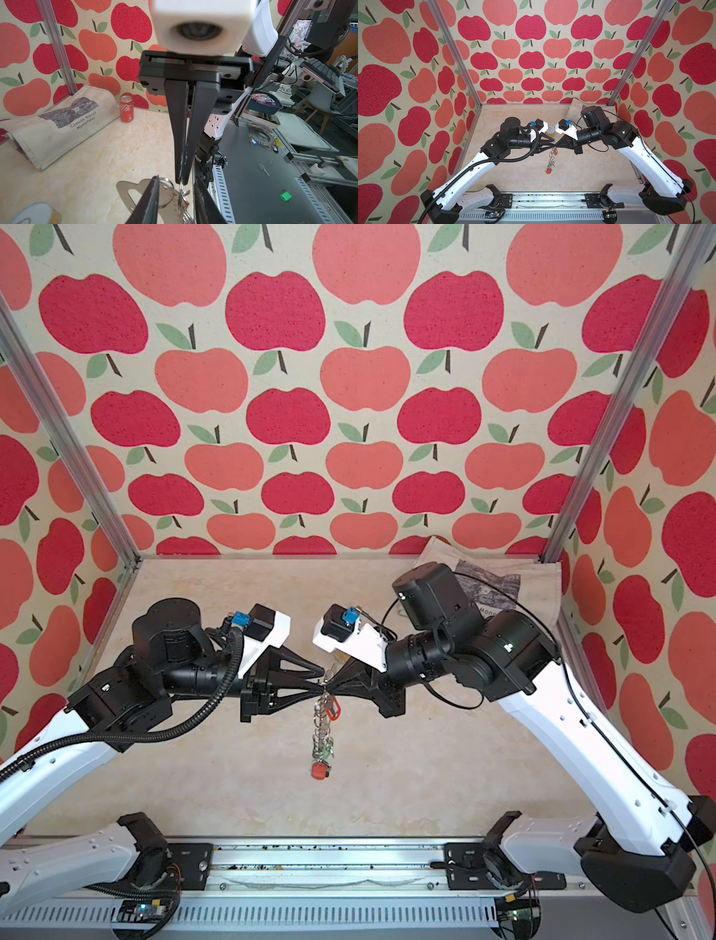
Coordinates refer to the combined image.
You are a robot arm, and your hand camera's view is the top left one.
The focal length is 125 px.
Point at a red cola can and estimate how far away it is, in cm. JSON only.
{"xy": [126, 108], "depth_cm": 58.3}
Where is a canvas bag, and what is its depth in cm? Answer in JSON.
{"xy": [58, 124], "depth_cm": 45.8}
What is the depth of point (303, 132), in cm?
99.8
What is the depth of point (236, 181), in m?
0.496
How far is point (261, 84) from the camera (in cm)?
37.7
